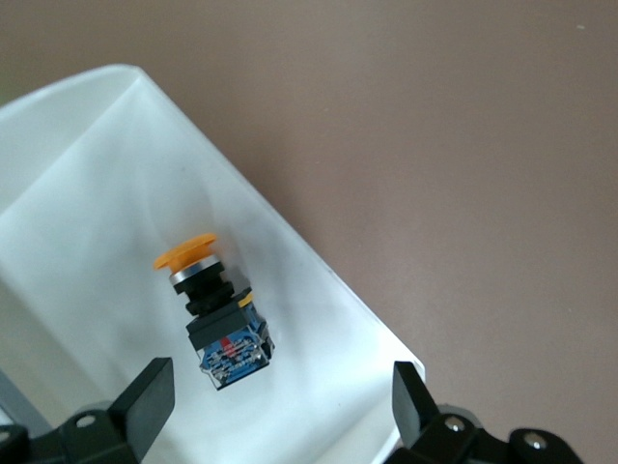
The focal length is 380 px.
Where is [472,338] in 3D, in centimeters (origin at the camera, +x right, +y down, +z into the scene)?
(18.5, 12.1, 42.6)

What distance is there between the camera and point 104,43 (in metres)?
0.462

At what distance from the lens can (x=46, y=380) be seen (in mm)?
240

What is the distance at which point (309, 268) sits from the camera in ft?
0.773

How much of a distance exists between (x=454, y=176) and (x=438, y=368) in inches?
8.75

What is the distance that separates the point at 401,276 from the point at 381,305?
0.040 m

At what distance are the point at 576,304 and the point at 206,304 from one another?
0.417m

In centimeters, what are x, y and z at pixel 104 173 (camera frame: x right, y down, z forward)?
(-13.6, -4.0, 24.5)

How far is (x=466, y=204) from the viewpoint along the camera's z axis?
0.429m

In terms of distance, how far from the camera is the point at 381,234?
1.426ft

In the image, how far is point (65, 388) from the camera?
9.55 inches

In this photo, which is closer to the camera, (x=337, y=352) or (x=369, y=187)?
(x=337, y=352)

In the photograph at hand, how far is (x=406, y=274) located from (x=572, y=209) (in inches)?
7.92

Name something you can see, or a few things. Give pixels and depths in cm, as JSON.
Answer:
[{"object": "button", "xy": [213, 310], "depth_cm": 21.2}, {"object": "drawer", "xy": [87, 173], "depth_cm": 24.5}]

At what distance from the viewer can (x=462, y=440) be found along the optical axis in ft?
0.320

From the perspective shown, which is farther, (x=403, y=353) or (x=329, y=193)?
(x=329, y=193)

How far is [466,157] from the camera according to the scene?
42.9 centimetres

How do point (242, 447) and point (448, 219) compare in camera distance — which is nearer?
point (242, 447)
